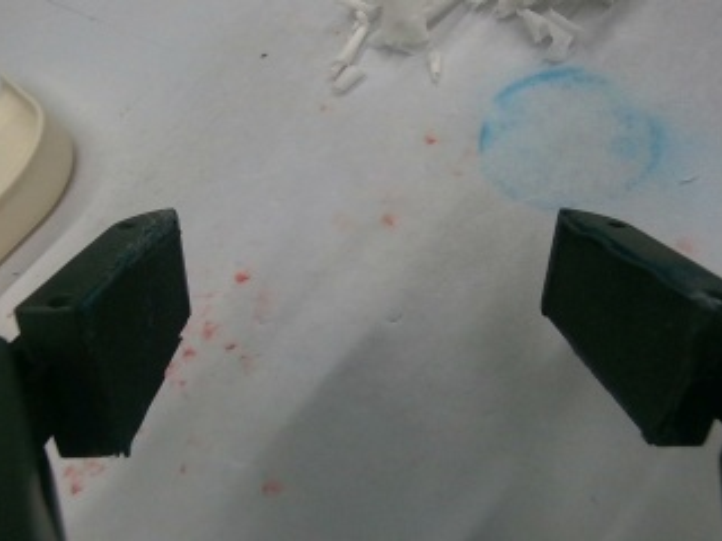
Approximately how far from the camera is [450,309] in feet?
0.401

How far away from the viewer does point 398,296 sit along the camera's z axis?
12.8cm

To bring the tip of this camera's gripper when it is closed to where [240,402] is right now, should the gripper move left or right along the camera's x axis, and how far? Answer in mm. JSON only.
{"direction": "left", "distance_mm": 32}

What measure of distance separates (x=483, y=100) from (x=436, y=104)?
0.014 m

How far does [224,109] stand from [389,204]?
82mm

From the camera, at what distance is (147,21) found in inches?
8.94

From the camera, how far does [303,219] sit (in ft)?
0.482

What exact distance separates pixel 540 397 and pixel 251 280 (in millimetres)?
83

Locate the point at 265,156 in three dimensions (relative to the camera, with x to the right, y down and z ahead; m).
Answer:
(-0.032, -0.038, 0.164)

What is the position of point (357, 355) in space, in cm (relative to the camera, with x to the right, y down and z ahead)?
(-0.1, 2.1, 12.3)

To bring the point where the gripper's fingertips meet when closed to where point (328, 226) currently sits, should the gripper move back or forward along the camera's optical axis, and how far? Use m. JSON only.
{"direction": "forward", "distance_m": 0.036}

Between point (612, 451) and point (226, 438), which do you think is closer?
point (612, 451)

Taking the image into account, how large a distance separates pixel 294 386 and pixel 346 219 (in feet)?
0.163

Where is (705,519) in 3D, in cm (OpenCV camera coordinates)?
(6.2, 4.5, 9.1)

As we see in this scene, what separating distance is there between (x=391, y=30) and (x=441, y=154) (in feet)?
0.200

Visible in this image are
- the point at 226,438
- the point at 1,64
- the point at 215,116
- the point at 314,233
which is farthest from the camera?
the point at 1,64

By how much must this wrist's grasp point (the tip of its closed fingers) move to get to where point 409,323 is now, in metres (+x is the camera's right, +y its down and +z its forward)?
(0.012, 0.018, 0.016)

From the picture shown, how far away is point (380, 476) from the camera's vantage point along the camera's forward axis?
10.9cm

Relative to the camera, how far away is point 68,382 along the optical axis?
69mm

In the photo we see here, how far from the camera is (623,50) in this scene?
5.64 inches

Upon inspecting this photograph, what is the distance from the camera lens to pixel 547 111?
141mm

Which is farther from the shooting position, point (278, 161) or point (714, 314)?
point (278, 161)

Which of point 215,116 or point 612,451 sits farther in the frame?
point 215,116

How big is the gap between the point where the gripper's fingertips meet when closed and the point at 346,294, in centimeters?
2.7

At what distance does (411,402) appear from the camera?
0.114 m

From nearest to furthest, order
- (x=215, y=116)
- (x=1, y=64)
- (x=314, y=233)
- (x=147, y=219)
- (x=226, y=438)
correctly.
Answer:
1. (x=147, y=219)
2. (x=226, y=438)
3. (x=314, y=233)
4. (x=215, y=116)
5. (x=1, y=64)

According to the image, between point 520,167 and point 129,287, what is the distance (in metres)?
0.103
